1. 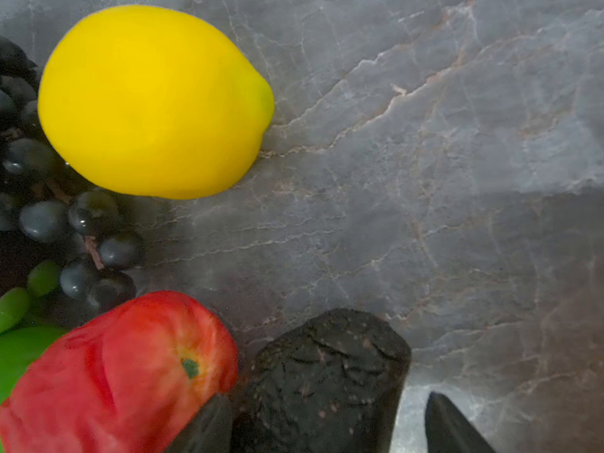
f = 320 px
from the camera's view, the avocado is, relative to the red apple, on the right.
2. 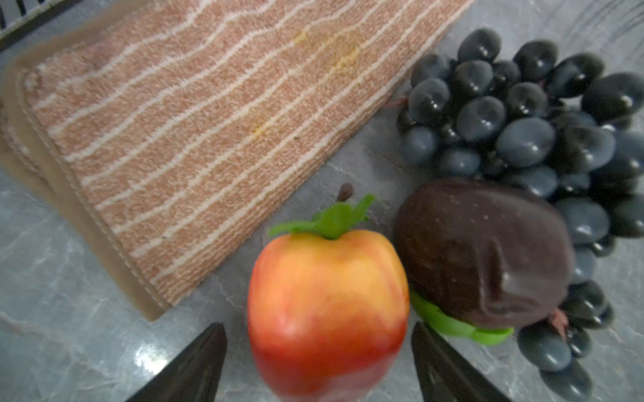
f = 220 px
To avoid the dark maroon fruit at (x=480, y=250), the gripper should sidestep left.
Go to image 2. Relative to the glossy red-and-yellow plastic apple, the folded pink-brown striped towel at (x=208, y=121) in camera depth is farther.
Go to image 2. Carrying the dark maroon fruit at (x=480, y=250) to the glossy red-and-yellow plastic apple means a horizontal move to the left in the frame.
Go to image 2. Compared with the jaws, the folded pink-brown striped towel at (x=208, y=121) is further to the left in the image.
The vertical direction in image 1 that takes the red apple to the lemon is up.
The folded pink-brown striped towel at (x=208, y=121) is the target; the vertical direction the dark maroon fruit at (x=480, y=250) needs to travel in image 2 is up.
